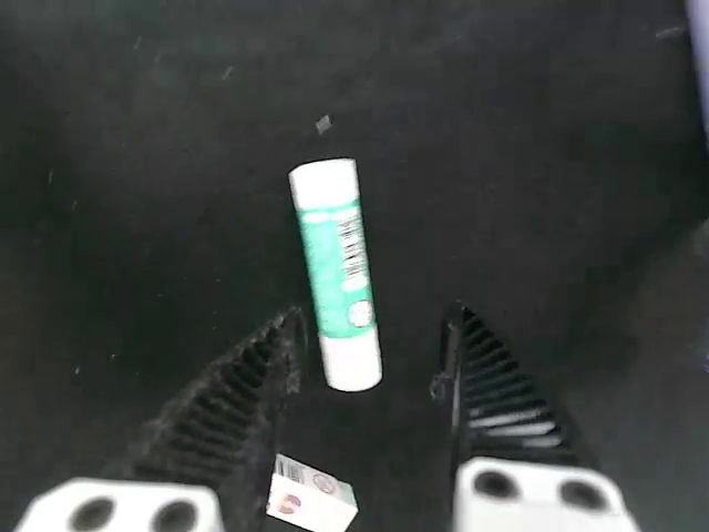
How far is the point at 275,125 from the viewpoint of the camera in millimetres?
169

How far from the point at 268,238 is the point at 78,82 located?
0.076 metres

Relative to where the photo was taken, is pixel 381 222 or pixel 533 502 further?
pixel 381 222

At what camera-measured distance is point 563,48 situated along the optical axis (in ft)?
0.578

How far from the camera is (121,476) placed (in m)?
0.080

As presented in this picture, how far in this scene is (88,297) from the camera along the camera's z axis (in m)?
0.171

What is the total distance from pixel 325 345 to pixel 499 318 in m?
0.069

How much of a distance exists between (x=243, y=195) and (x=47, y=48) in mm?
73

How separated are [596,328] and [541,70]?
0.103 metres

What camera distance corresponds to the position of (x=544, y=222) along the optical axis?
0.619 ft

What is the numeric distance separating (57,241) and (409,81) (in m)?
0.129

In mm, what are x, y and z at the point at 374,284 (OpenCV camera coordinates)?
(4, 7, 185)

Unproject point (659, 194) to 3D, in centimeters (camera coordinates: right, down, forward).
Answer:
(11.4, -2.8, 19.4)

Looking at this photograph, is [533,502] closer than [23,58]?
Yes

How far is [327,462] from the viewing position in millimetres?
201

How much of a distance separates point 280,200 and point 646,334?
0.157m

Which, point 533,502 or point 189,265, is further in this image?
point 189,265

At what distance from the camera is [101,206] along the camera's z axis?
0.166 meters

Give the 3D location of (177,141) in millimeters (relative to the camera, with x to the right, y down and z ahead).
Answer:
(-61, -41, 164)

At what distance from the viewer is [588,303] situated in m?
0.199

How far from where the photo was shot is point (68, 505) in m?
0.070
